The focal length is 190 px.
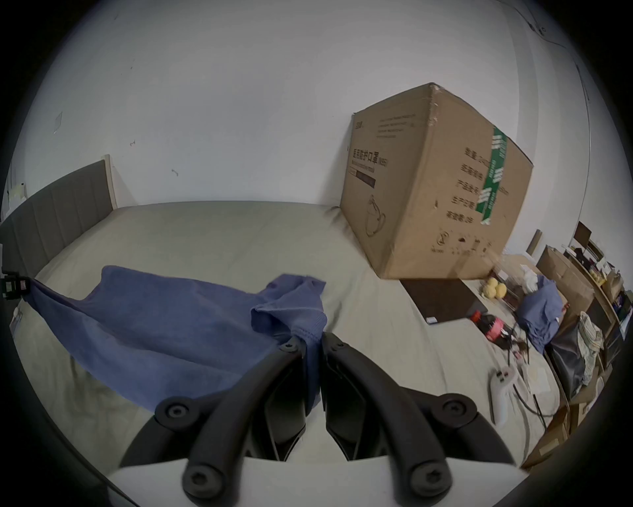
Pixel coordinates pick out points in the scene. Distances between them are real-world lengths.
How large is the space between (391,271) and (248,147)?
83.4 centimetres

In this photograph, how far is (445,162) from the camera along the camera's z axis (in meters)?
0.317

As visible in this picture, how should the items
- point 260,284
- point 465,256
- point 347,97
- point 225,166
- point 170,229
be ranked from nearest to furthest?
point 260,284, point 465,256, point 170,229, point 347,97, point 225,166

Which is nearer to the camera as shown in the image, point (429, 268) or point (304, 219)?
point (429, 268)

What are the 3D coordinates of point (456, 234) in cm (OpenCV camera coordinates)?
(38.7, -5.3, 42.3)

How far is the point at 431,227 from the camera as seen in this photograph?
1.335ft

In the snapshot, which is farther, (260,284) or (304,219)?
(304,219)

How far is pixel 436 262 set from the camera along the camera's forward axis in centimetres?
47.3

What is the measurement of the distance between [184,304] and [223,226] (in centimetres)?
39.6

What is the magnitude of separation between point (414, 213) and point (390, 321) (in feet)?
0.807

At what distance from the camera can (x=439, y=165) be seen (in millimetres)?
323

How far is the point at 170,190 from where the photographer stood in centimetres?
81.5

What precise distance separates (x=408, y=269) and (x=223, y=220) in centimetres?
67.0

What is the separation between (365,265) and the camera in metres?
0.529

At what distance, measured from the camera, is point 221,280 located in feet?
1.308

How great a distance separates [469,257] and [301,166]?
824 millimetres

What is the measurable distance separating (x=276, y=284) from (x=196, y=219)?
1.732ft

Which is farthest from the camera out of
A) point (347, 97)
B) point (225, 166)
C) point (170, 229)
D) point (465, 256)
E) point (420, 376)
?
point (225, 166)

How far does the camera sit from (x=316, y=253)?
551 mm

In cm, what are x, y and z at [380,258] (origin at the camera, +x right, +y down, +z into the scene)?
(17.6, 1.3, 49.9)

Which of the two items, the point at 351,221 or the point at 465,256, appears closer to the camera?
the point at 465,256

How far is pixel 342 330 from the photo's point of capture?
33.2cm

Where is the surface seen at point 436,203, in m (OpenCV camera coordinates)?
(0.281, -0.118, 0.372)
